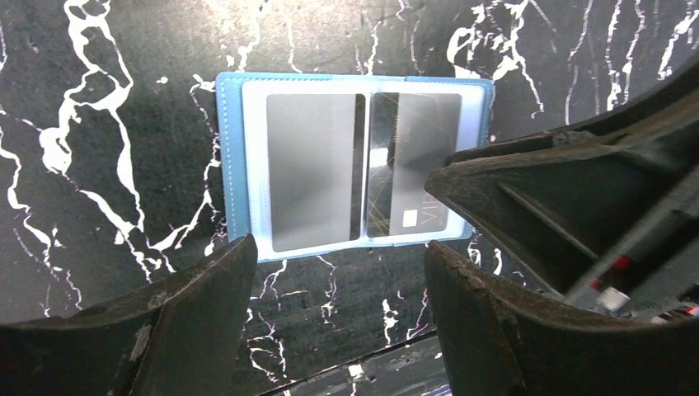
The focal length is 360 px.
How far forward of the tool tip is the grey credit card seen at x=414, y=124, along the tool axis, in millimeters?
The grey credit card seen at x=414, y=124: 81 millimeters.
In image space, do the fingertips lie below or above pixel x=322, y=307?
The fingertips appear above pixel x=322, y=307 in the image.
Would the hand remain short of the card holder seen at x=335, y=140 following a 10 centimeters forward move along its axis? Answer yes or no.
No.
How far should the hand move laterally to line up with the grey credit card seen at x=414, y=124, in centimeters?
Should be 4.3 centimeters to the right.
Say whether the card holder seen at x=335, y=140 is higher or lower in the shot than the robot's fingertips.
The card holder seen at x=335, y=140 is higher in the shot.
